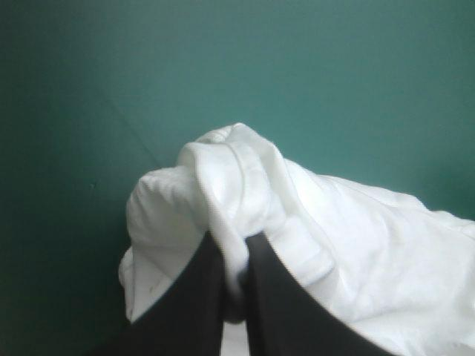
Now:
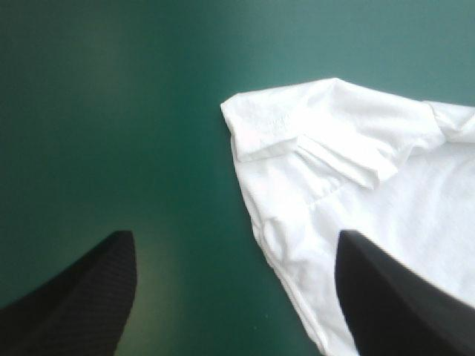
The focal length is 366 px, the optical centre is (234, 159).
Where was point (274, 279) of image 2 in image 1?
out of view
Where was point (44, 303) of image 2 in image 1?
on the gripper
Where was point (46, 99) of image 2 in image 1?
out of view
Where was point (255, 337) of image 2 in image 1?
out of view
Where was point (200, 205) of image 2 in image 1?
out of view
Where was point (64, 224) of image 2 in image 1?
out of view
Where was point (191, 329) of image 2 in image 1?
out of view
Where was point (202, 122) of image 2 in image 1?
out of view
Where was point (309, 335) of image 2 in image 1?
out of view
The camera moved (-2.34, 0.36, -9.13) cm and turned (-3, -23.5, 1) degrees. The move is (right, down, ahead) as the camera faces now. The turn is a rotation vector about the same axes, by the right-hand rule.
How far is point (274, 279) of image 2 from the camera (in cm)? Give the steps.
In image 1: out of view, so can't triangulate
Depth ≈ 29.8 cm
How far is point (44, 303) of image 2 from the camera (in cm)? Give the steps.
In image 1: it moves with the camera, so can't triangulate
Depth ≈ 7.6 cm
